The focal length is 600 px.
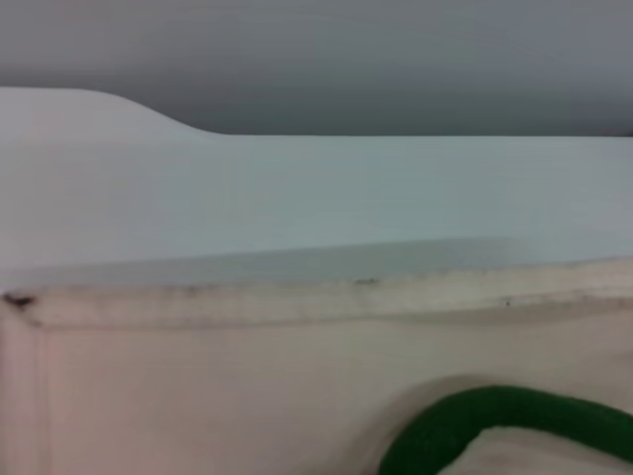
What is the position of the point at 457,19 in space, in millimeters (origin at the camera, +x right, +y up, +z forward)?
(80, 119, 328)

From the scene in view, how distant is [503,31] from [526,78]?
0.167 feet

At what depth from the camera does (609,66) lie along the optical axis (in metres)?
0.388

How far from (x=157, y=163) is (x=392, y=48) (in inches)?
5.81

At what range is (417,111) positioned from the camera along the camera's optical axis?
15.38 inches

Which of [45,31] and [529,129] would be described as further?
[529,129]

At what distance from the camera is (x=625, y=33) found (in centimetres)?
35.7

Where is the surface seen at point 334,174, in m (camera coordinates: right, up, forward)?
(0.013, 0.035, 0.318)

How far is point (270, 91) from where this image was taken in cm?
35.0

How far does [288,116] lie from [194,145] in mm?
90

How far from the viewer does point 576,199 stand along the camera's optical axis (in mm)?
362

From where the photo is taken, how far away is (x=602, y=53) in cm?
37.5

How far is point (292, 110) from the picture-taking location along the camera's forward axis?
0.368 m

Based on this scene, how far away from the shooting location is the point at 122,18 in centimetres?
28.6

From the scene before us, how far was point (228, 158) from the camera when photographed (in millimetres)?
302

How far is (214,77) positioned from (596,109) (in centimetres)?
27.3

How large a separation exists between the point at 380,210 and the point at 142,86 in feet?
0.470

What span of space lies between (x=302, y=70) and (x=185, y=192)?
0.355 feet

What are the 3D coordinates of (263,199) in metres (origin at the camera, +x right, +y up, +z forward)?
(-0.023, 0.020, 0.296)
